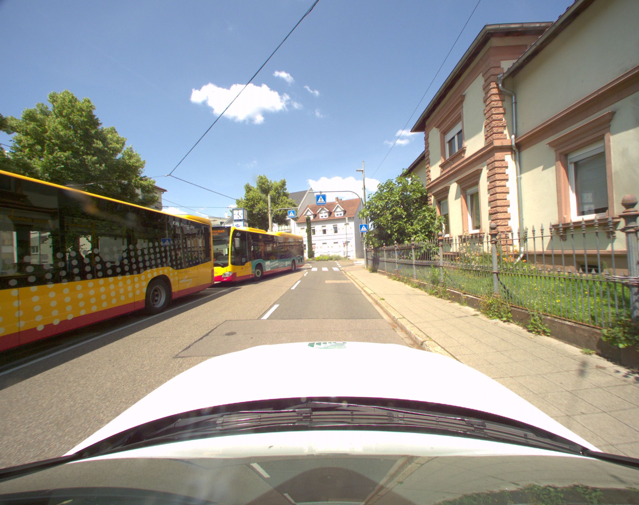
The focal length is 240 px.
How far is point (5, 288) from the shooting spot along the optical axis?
337cm

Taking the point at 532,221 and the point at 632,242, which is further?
the point at 532,221

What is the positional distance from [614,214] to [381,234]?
442 inches

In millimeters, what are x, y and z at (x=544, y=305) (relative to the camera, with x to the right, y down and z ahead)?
(3709, 904, 4018)

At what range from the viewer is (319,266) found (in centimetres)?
2580

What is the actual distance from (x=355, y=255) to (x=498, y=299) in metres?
43.8

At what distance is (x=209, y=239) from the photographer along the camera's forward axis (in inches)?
369

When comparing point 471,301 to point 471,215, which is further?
point 471,215

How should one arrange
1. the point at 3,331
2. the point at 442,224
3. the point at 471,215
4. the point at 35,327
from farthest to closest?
the point at 442,224 > the point at 471,215 > the point at 35,327 > the point at 3,331

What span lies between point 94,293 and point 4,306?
4.28 feet

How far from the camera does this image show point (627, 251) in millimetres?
2555

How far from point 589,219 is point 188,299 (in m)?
9.79

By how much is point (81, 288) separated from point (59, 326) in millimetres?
699

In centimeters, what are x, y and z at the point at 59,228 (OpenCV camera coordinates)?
(-623, -53, 564)

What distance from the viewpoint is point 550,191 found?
297 inches

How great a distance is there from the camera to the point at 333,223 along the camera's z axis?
5003cm

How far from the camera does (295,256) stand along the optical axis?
1999cm

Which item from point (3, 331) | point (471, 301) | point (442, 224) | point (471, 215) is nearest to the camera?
point (3, 331)

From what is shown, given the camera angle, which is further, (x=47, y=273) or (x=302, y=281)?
(x=302, y=281)

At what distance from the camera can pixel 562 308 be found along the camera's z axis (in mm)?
3417

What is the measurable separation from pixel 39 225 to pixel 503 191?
13.7 m

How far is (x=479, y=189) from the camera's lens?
963 cm

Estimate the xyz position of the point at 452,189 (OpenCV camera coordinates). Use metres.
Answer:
(6.28, -2.94, 11.65)
